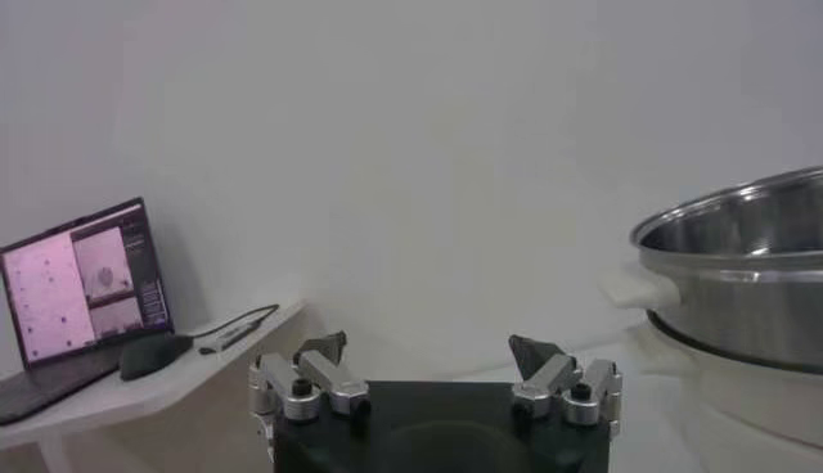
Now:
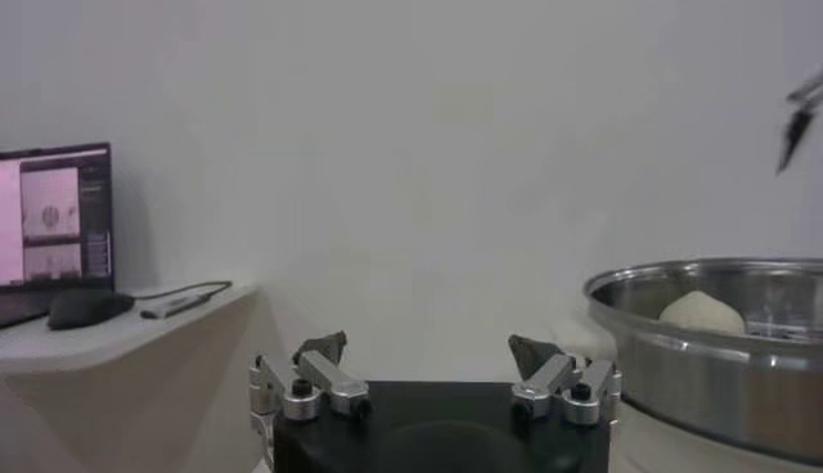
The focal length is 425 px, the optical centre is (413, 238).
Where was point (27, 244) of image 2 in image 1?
[91, 307]
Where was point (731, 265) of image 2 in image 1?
[794, 179]
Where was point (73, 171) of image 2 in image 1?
[116, 230]
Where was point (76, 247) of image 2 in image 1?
[133, 300]
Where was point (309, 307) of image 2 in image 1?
[358, 314]
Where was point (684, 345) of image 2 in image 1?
[756, 275]
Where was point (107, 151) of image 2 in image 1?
[141, 205]
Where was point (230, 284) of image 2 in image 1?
[277, 307]
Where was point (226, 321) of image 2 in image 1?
[283, 343]
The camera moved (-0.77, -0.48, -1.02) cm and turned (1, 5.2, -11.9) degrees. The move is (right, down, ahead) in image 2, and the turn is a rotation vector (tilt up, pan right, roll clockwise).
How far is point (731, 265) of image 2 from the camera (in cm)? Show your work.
Same point in image 1: (794, 179)
Lens distortion: small
Without the rotation = (794, 179) rotated by (-1, -5.2, 11.9) degrees = (732, 261)
Shift in y = 261 - 265 = -4 px, too small to triangulate
Depth by eye ≈ 45.8 cm
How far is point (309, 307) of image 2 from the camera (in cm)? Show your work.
Same point in image 1: (358, 314)
Lens distortion: small
Without the rotation = (358, 314) rotated by (-1, -5.2, 11.9) degrees = (303, 306)
Shift in x = 303 - 309 = -6 px, too small to triangulate
Depth by eye ≈ 73.2 cm
